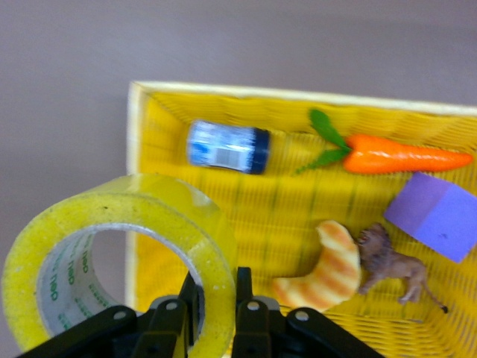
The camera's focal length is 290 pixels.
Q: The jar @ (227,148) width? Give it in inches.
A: About 1.7 in.
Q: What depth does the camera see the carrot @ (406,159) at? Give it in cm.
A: About 29.9 cm.
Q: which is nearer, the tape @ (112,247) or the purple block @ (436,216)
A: The purple block.
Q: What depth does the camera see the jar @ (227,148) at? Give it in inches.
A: About 11.1 in.
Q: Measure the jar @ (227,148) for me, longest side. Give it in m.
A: About 0.081 m.
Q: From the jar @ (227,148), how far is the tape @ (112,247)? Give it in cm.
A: About 20.8 cm.
